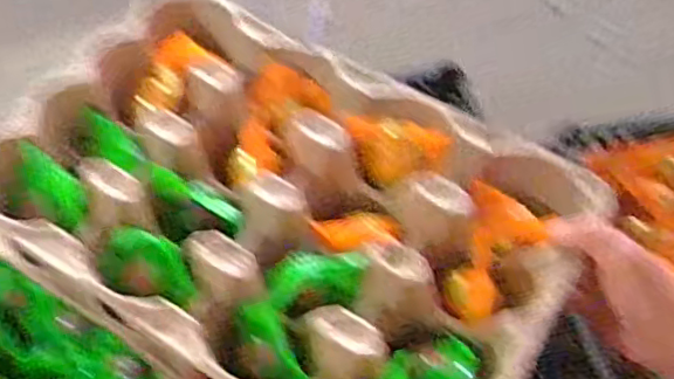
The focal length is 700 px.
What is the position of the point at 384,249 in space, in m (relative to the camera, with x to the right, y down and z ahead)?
(0.031, 0.041, 0.476)

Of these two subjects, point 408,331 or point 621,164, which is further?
point 621,164

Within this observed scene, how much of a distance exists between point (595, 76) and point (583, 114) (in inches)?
3.42

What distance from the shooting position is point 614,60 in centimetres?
125.0

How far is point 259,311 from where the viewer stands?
45.6 centimetres

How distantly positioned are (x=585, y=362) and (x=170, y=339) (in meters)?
0.402

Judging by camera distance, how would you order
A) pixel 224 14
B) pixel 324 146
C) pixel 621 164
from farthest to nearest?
pixel 621 164 > pixel 224 14 > pixel 324 146

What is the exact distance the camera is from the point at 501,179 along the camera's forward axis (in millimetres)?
531

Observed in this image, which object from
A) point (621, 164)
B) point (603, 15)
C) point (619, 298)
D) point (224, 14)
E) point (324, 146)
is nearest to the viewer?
point (619, 298)

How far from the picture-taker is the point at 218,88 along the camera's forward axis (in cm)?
54.8

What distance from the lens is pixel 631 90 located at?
1.242 metres

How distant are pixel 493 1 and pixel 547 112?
24.5 cm

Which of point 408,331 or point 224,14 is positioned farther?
point 224,14

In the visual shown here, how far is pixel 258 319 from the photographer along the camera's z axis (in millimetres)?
456

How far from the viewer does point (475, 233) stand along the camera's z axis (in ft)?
1.613

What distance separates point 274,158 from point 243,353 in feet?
0.535

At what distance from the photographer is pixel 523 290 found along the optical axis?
0.500m

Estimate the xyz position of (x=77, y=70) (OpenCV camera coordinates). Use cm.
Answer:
(-20.0, -9.2, 52.8)

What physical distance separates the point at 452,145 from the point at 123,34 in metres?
0.278

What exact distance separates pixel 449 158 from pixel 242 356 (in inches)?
8.34

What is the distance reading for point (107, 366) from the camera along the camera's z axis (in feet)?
2.107

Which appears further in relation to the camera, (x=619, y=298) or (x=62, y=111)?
(x=62, y=111)

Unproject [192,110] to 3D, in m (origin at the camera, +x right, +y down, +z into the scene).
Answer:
(-0.117, -0.063, 0.558)
